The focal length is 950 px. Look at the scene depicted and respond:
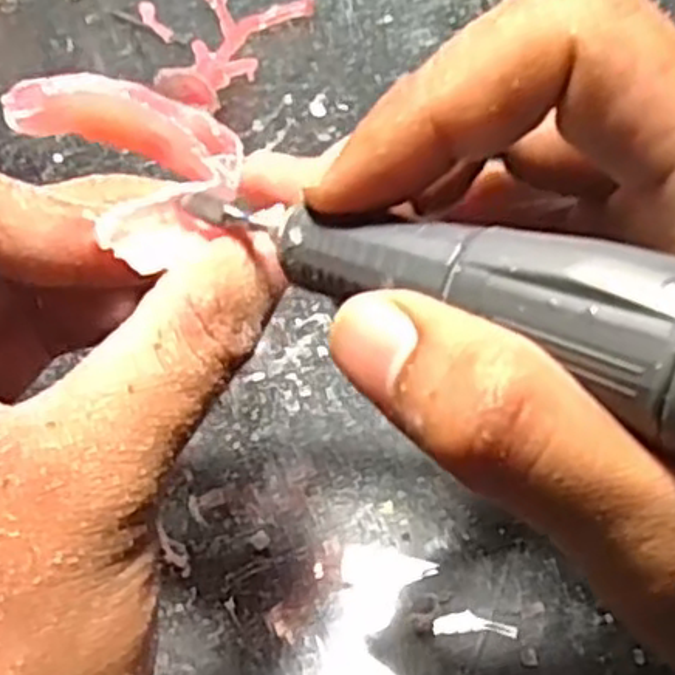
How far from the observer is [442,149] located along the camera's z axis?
14.5 centimetres

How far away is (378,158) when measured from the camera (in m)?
0.148

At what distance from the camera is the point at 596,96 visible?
134 mm

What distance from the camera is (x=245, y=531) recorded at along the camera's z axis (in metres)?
0.249

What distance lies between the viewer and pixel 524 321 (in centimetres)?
13.5

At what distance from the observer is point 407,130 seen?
145 millimetres

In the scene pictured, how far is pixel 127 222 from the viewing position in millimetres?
179

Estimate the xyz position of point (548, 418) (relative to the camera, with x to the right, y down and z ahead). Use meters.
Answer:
(0.028, 0.011, 0.124)

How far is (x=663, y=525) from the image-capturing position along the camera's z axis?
127 millimetres

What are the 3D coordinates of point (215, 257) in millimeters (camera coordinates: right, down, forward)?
(-22, -13, 176)

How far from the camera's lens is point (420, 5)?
14.87 inches
